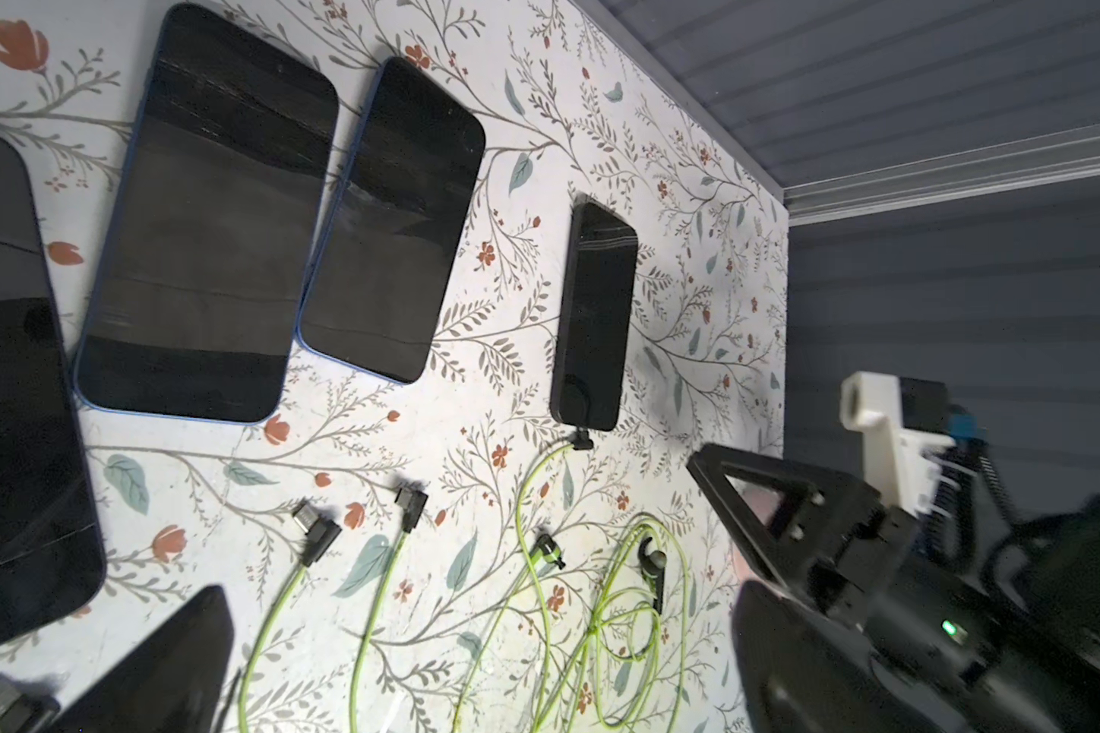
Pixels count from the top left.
Query: Need depth of the phones from the camera. (Unit: cm)
Result: 19.9
Query: how long is the phones actually, not in the image
(Unit: cm)
Result: 14.5
